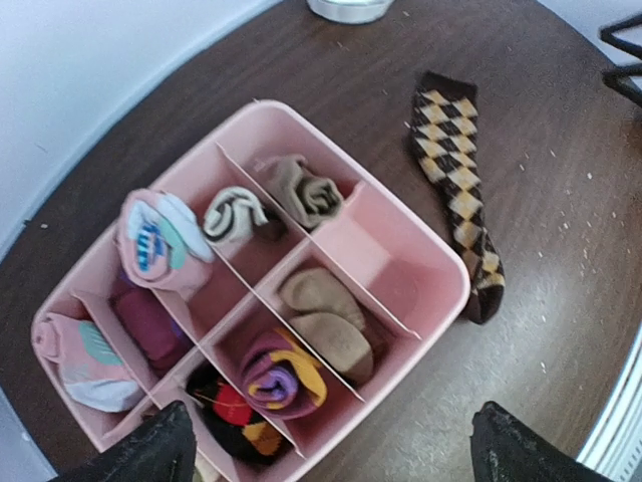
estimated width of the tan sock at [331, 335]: 0.033 meters.
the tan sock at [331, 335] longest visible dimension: 0.069 meters.
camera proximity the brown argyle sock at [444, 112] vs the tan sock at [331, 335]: The tan sock.
